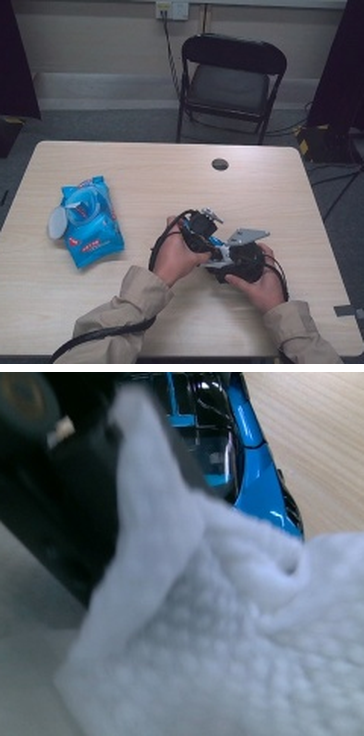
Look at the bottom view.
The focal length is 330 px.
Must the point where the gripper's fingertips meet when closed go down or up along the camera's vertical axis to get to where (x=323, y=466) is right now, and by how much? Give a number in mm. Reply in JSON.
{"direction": "up", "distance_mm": 43}

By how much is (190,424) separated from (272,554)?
0.06 m

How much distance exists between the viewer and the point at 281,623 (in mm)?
64

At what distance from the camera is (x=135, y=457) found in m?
0.04

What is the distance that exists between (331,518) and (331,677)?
83mm

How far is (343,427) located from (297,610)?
0.12 meters

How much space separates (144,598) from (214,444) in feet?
0.24

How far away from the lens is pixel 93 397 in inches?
1.88

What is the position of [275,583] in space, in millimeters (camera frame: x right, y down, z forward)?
(18, 6, 66)

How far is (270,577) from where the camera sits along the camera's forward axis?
0.07 meters

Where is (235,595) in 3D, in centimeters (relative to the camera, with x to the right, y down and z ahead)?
(0.9, 0.7, 6.0)

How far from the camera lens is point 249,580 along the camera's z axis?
6.2 cm

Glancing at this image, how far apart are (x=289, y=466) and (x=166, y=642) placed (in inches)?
4.39

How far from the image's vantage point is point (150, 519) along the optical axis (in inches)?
1.69

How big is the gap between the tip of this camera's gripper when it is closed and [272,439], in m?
0.08

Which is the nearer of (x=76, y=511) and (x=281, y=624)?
(x=76, y=511)

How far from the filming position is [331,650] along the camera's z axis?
0.207 ft

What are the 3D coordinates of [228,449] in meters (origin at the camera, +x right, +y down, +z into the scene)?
(0.015, -0.033, 0.107)

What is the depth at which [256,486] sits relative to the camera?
9.7 cm

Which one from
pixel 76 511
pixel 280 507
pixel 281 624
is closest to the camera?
pixel 76 511

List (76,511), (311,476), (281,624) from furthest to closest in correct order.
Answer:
(311,476) > (281,624) > (76,511)

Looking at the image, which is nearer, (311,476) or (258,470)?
(258,470)

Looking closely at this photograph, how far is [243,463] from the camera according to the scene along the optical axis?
105 mm

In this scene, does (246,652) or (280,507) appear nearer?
(246,652)

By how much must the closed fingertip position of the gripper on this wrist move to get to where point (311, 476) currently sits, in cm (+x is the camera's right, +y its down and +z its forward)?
(5.2, -3.8, 2.6)

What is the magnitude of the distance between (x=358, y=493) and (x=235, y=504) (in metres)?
0.07

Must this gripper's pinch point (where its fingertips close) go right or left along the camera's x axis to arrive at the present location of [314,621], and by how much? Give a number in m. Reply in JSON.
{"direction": "right", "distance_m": 0.025}
